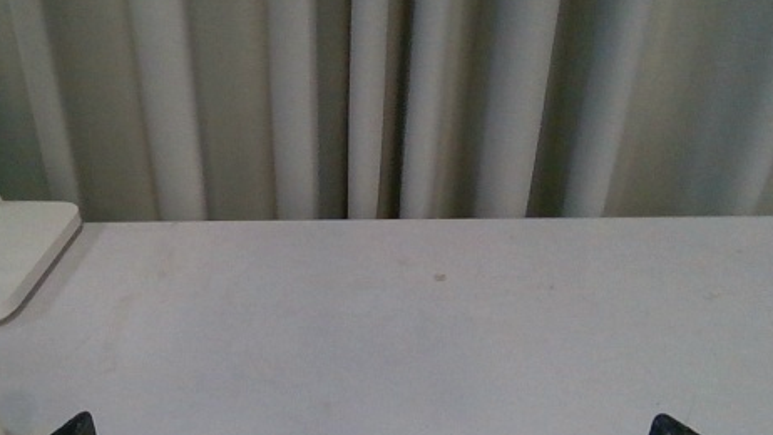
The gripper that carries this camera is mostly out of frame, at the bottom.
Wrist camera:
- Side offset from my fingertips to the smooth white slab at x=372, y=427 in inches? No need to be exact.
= right by 1
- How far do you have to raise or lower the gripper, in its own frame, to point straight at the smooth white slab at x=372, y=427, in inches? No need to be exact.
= down by 7
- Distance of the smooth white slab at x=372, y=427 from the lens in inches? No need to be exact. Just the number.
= 13
